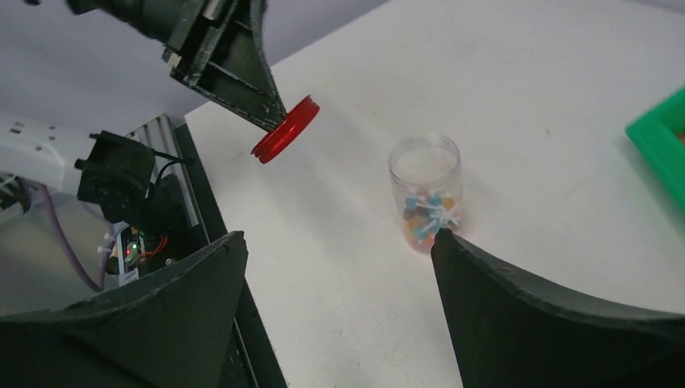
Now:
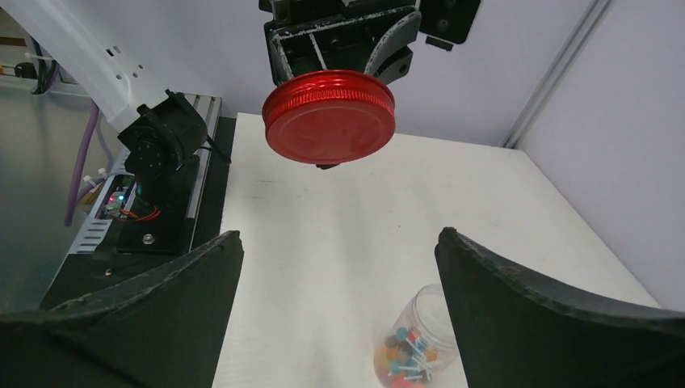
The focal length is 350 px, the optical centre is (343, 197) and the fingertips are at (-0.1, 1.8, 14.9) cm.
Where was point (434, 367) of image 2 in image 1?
[455, 212]
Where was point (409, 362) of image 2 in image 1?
[429, 221]
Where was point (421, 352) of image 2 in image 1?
[436, 206]
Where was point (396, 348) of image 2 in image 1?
[414, 217]
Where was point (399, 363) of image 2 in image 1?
[421, 227]
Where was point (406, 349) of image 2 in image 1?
[422, 212]
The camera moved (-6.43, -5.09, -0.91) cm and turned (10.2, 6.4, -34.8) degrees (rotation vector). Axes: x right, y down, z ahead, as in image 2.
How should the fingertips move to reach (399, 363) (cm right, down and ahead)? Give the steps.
In image 1: (421, 227)
Lens distortion: small
Without the rotation = (421, 227) rotated by (-10.2, -6.4, 34.8) degrees = (335, 316)
Shift in x = 335 - 399 = -64 px
Pixels from centre = 335 - 343 = -8 px
Depth = (focal length × move right - pixels from centre × move ahead) / shift = (350 × (-6.43) - (-8) × (-0.91)) / (-64) = (-2250.5 - 7.28) / (-64) = -2257.78 / (-64) = 35.3 cm
Right of the camera ≈ 5.7 cm
Down from the camera ≈ 16.9 cm
From the fingertips = (right, down, depth) - fingertips = (5.7, 16.9, 35.3) - (-0.1, 1.8, 14.9) = (5.8, 15.1, 20.4) cm
Between the fingers? no
